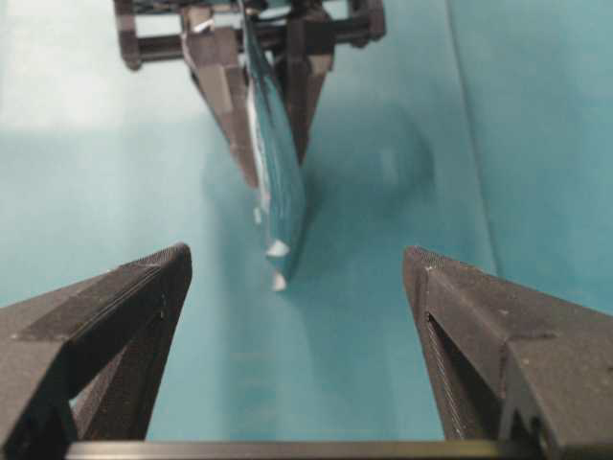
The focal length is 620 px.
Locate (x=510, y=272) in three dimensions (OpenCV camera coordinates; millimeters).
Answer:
(139, 23, 418)

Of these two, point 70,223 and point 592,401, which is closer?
point 592,401

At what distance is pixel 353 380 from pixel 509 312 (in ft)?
1.00

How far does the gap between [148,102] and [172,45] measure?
0.370ft

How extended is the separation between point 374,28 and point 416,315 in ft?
0.85

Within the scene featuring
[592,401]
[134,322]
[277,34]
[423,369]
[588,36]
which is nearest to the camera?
[592,401]

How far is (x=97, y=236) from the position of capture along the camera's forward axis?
1.373 feet

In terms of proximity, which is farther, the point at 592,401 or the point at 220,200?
the point at 220,200

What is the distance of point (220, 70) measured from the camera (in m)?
0.33

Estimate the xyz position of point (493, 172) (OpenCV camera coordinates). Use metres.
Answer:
(0.134, -0.046, 0.436)

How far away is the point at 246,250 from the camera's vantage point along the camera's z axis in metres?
0.42

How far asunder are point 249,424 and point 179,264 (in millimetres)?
268

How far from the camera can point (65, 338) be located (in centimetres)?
9.1

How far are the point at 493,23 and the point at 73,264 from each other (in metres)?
0.35

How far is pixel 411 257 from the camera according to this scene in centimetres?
14.3

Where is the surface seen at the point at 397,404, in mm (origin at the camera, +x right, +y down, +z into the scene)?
(60, 104, 391)

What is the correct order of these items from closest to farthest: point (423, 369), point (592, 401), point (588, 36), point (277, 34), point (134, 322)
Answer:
1. point (592, 401)
2. point (134, 322)
3. point (277, 34)
4. point (423, 369)
5. point (588, 36)

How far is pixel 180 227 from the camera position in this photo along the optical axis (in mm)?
421

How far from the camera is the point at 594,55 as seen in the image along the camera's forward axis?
46.5 cm

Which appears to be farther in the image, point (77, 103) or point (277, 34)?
point (77, 103)

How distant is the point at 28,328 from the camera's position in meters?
0.10

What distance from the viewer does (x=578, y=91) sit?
1.498 feet

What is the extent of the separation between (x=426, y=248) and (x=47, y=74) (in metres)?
0.30
